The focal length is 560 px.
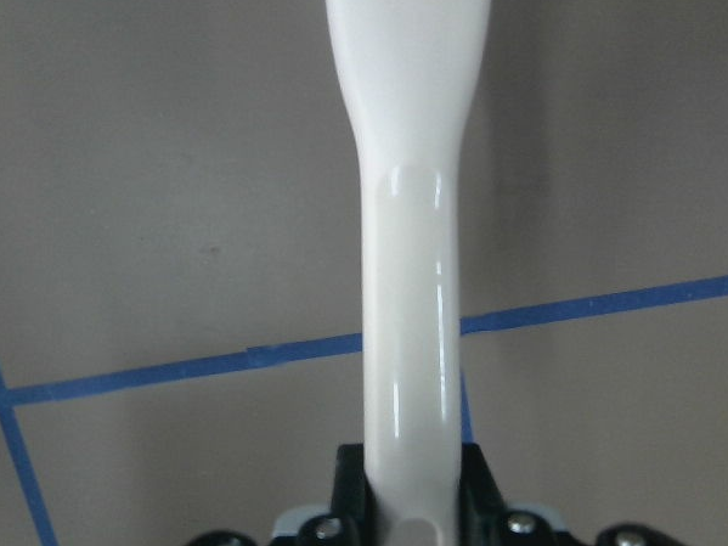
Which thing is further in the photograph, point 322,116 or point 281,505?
point 281,505

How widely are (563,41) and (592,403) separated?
175mm

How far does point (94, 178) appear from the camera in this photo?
274mm

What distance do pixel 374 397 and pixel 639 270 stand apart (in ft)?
0.619

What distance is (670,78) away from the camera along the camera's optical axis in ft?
0.833

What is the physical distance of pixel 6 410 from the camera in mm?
300

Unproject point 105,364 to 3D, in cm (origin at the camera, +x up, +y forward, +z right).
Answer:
(-4.7, 29.3, -13.4)

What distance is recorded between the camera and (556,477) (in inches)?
11.57

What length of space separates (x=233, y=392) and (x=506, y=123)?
189mm

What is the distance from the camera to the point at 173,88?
0.264m

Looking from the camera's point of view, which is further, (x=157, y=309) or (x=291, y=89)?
(x=157, y=309)

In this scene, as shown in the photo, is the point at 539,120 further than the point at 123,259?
No

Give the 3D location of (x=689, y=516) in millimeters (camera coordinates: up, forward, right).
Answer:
(-128, 295, 172)

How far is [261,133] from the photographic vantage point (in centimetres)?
26.6

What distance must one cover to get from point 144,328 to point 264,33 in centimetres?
15.6

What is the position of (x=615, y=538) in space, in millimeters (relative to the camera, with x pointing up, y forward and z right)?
(-50, 107, 48)

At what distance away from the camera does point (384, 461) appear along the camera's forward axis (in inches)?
5.37

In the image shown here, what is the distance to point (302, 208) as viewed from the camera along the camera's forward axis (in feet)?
0.894

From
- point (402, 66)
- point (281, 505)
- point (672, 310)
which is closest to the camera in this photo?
point (402, 66)

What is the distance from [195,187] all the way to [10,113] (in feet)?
0.309

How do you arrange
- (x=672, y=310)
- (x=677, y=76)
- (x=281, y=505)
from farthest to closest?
(x=281, y=505) > (x=672, y=310) > (x=677, y=76)

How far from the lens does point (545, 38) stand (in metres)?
0.253

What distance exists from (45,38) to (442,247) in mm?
231
